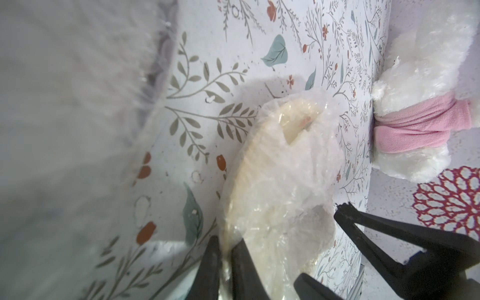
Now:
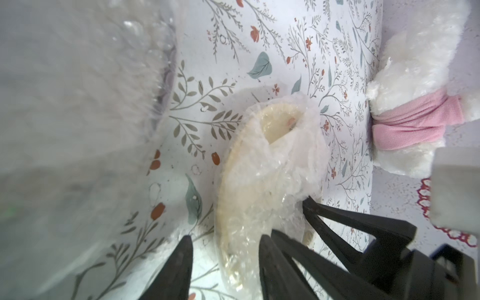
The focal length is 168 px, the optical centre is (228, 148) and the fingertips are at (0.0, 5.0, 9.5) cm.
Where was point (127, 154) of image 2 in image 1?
[100, 165]
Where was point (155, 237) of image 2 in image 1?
[142, 267]
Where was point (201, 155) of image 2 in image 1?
[204, 159]
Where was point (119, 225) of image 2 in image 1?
[93, 256]
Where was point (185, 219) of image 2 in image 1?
[181, 240]
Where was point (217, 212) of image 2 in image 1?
[223, 231]
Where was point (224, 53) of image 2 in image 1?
[236, 30]
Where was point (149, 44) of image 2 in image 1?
out of view
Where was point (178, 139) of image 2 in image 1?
[175, 137]
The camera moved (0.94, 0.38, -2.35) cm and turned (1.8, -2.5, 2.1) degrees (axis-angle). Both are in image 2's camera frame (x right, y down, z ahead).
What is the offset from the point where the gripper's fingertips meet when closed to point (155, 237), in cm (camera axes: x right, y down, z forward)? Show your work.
Same point in image 1: (142, 267)
Lens distortion: small
Corrected for the turn = (142, 267) rotated by (-1.8, 2.5, -2.1) degrees = (154, 275)
Disparity in y = 275 - 237 = 38 px
Pixels from centre = 275 - 148 = 127 px
Depth = (focal length * move down - pixels from centre * move ahead) / disparity = (168 * 0.38 - 127 * (-2.35)) / 38 = (63.84 - (-298.45)) / 38 = 362.29 / 38 = 9.5 cm
Right of the camera: about -4.1 cm
Down from the camera: about 4.7 cm
Offset = (right, down, depth) - fingertips = (-4.1, 4.7, 9.5) - (0.0, 5.0, 9.5) = (-4.1, -0.3, 0.0) cm
Between the fingers? maybe
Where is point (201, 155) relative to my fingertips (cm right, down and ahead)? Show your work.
Same point in image 1: (204, 159)
Lens distortion: small
Corrected for the turn = (204, 159) rotated by (-1.8, 2.5, -2.1) degrees = (212, 165)
Disparity in x = 212 - 201 = 11 px
Pixels from centre = 212 - 228 = -16 px
Depth = (focal length * move right - pixels from centre * move ahead) / disparity = (168 * 0.94 - (-16) * (-2.35)) / 11 = (157.92 - 37.6) / 11 = 120.32 / 11 = 10.9 cm
Right of the camera = (x - centre x) * depth / focal length = (201 - 228) * 10.9 / 168 = -1.8 cm
Down from the camera = (y - centre y) * depth / focal length = (155 - 148) * 10.9 / 168 = 0.5 cm
Offset = (right, down, depth) - fingertips = (-1.8, 0.5, 10.9) - (0.0, 5.0, 9.5) = (-1.8, -4.5, 1.4) cm
Between the fingers? no
